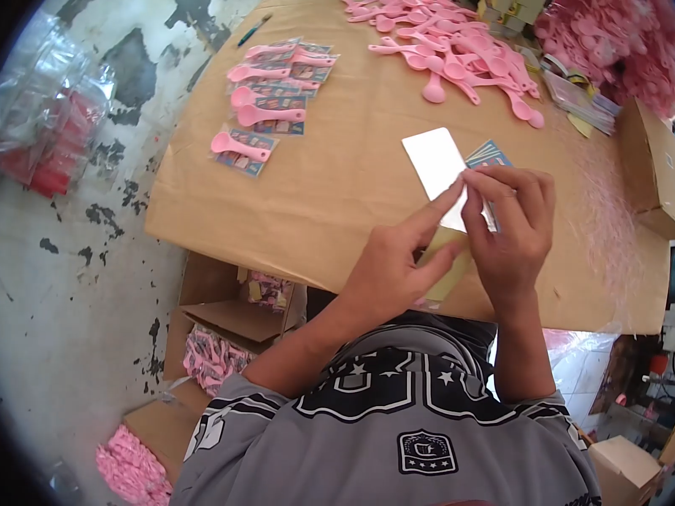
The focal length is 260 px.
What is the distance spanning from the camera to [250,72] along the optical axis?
35.3 cm

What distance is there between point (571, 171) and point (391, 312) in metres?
0.383

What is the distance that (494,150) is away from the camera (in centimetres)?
30.9

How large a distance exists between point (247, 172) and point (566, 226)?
490 mm

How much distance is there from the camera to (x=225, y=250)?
358 mm

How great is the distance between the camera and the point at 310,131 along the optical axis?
1.159ft

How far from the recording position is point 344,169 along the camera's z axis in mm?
341

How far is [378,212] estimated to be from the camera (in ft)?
1.084

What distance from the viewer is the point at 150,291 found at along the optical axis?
101.0cm

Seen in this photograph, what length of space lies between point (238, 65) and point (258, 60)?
42 mm

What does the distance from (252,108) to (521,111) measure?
434mm

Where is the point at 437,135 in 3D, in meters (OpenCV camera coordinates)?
(0.139, -0.167, 0.320)

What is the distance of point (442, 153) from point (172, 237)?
448 millimetres

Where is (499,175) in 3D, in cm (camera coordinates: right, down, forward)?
(13.6, -6.6, 18.3)

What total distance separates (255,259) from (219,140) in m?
0.206

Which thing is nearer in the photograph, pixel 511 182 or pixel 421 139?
pixel 511 182

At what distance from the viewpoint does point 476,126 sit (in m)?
0.314

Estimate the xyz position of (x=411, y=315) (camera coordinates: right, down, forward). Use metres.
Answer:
(0.142, 0.122, 0.481)

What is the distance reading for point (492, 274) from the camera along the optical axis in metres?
0.207
